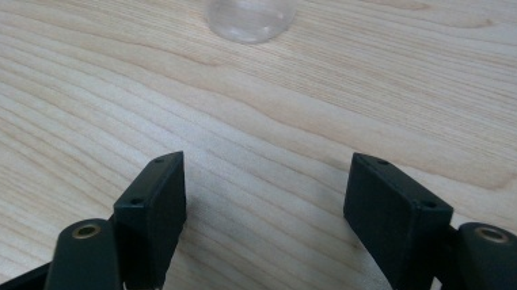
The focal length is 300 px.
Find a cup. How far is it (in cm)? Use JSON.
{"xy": [249, 16], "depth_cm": 16.1}
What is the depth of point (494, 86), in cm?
13.9
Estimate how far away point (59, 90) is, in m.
0.137
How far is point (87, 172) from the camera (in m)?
0.116
